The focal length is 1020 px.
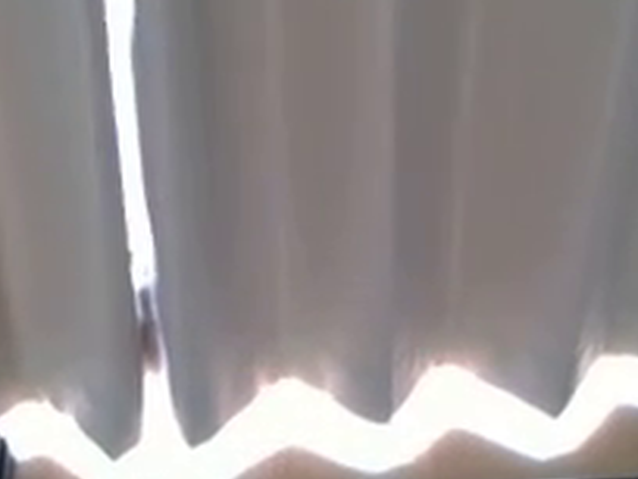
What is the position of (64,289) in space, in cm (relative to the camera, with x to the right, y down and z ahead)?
(-23.4, 4.5, 92.7)

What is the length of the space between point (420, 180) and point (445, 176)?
0.095 feet

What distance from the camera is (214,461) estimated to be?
101.9cm

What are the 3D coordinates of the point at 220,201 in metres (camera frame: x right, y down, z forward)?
(-0.087, -0.033, 0.898)

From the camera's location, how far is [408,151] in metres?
0.886

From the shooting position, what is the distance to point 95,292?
91.1 cm

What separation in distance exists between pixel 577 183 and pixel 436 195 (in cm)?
12.5

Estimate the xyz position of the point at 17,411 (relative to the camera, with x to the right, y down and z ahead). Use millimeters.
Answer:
(-311, 176, 1034)

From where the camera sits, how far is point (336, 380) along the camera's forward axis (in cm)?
103.5

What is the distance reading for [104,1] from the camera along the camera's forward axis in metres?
0.766

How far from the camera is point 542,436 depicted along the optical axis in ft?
3.504

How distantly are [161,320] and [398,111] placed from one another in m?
0.288

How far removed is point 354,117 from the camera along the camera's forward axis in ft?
2.827

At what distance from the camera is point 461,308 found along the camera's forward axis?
40.34 inches

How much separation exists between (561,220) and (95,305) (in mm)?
433

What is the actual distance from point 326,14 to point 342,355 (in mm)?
355

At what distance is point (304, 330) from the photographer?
3.313 ft
